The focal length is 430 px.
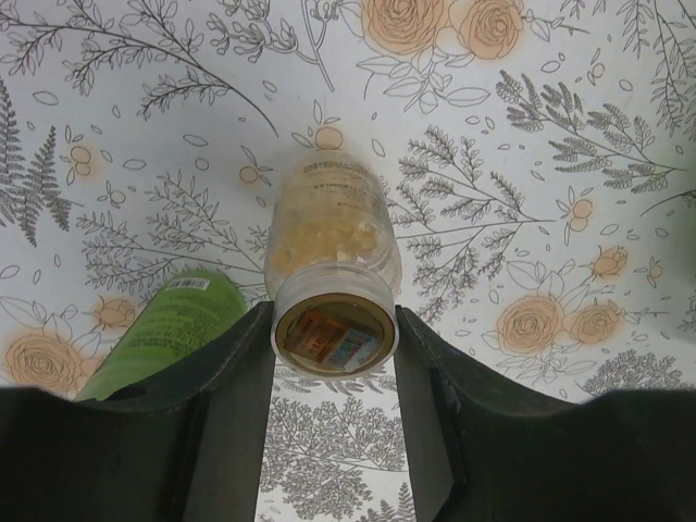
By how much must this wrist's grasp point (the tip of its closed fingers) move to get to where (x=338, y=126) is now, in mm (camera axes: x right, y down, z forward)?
(1, -83, 52)

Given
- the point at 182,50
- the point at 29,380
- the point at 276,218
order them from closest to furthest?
the point at 276,218
the point at 182,50
the point at 29,380

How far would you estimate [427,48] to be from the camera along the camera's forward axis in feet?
0.627

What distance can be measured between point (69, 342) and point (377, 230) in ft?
0.638

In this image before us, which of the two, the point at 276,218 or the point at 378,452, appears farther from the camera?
the point at 378,452

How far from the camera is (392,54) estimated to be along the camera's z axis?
0.191m

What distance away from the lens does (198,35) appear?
0.604 feet

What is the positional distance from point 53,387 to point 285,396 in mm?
135

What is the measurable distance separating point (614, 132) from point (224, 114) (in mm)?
191

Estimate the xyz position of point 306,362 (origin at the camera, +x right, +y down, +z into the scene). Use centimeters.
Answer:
(-1.0, 3.1, 13.4)

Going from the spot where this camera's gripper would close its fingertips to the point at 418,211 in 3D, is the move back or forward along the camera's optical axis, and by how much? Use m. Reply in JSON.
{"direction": "forward", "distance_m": 0.069}

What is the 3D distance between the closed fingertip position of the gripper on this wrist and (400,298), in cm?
9.4

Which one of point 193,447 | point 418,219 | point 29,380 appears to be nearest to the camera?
point 193,447

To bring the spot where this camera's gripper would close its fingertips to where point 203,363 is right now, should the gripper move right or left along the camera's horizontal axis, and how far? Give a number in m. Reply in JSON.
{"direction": "left", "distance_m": 0.028}

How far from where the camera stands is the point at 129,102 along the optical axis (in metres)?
0.192

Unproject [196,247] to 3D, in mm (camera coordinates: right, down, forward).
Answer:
(-74, -9, 219)

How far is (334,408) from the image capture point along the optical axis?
10.32 inches

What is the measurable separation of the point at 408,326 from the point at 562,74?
15.7cm

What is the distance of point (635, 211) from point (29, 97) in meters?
0.303

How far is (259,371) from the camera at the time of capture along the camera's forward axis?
11.5 cm

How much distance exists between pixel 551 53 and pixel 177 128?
0.580 ft

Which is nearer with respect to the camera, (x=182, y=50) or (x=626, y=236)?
(x=182, y=50)

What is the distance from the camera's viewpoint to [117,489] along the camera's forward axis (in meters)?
0.050

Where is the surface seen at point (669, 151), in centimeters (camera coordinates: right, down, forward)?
(16.8, -5.8, 21.5)

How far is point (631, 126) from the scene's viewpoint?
0.686ft

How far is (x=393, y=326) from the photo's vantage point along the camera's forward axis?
128 mm

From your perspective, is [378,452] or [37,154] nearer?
[37,154]
